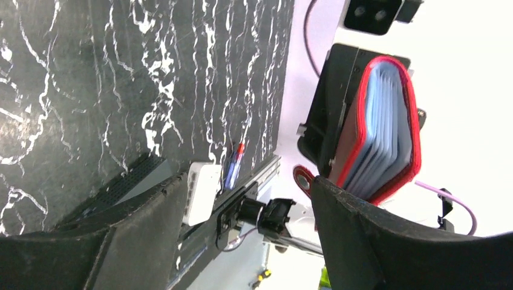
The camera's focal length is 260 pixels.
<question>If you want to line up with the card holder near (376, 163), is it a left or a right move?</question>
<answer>Right.</answer>
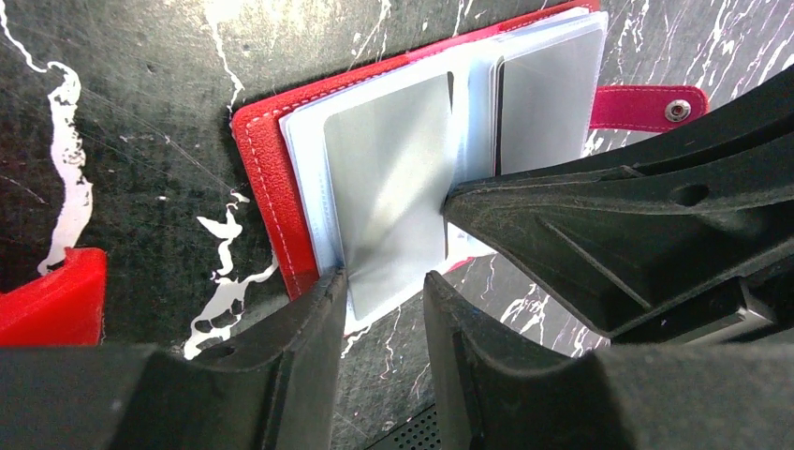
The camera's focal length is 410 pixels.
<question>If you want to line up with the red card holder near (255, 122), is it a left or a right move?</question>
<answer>Left.</answer>
